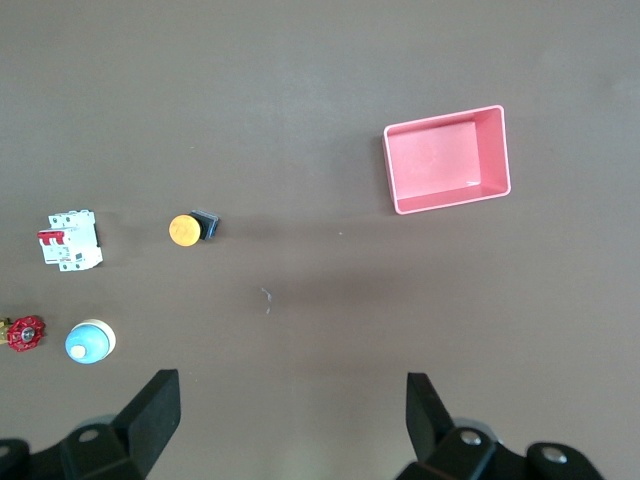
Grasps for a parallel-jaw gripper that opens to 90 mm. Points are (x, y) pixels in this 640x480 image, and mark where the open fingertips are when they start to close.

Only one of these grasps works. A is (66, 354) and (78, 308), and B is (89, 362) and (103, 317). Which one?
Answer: B

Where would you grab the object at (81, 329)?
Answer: [[74, 319], [112, 359]]

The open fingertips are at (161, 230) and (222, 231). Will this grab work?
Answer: Yes

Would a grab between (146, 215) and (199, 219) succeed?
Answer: No

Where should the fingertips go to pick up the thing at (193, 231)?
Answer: [[180, 206], [203, 246]]

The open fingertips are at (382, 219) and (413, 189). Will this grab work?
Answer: Yes

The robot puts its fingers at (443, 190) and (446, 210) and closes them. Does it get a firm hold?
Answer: Yes

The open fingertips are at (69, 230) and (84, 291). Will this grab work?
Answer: No

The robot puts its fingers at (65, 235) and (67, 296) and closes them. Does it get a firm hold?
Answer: No

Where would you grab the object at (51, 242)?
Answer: [[63, 209], [74, 273]]

